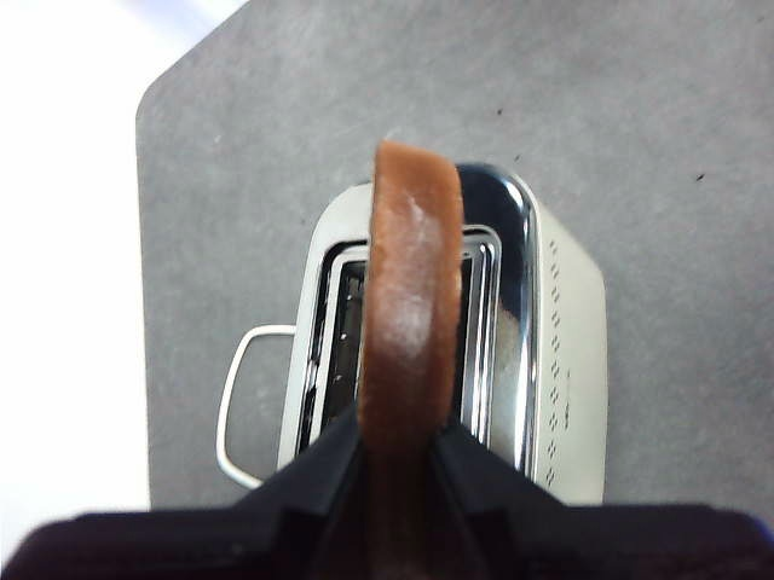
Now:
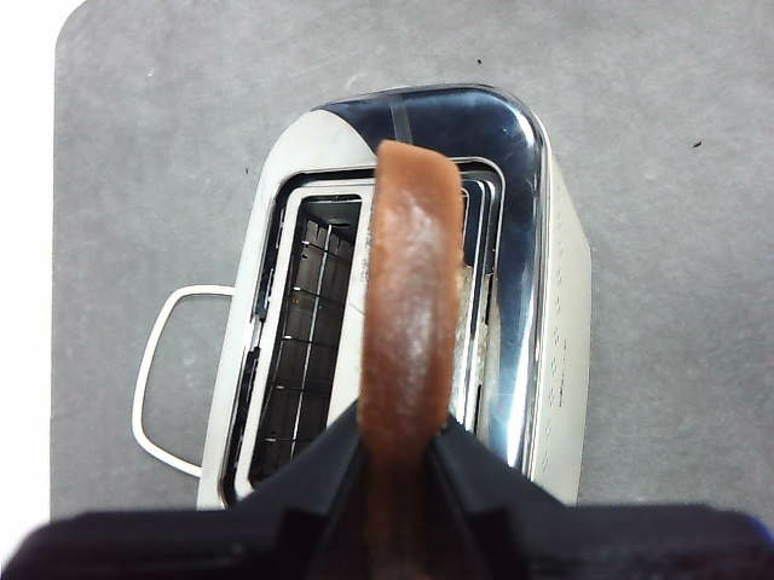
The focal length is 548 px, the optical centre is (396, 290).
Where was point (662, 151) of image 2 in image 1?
[667, 186]
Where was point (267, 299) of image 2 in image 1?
[320, 345]
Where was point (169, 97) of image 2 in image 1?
[234, 160]
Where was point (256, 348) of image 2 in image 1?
[313, 388]
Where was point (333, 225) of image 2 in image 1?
hidden
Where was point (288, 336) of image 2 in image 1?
[338, 375]
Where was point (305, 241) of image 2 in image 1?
[348, 295]
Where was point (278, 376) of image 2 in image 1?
[332, 408]
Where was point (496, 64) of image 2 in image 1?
[514, 114]
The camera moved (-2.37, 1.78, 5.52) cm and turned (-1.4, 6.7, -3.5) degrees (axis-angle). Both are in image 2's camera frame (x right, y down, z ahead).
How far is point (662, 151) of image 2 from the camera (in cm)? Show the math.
Match in image 1: (667, 186)
Lens distortion: small
With the camera's turn undone = (667, 186) rotated by (1.4, -6.7, 3.5) degrees = (598, 192)
Parallax in x = 598 - 662 = -64 px
Pixels from centre = 598 - 396 = 202 px
Depth = (focal length * move right - pixels from centre * move ahead) / parallax = (548 * (-2.37) - 202 * 5.52) / (-64) = (-1298.76 - 1115.04) / (-64) = -2413.8 / (-64) = 37.7 cm
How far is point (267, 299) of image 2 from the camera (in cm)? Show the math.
Match in image 1: (320, 345)
Lens distortion: small
With the camera's turn undone = (320, 345) rotated by (1.4, -6.7, 3.5) degrees = (251, 326)
Parallax in y = 326 - 299 = 27 px
Pixels from centre = 326 - 290 = 36 px
Depth = (focal length * move down - pixels from centre * move ahead) / parallax = (548 * 1.78 - 36 * 5.52) / 27 = (975.44 - 198.72) / 27 = 776.72 / 27 = 28.8 cm
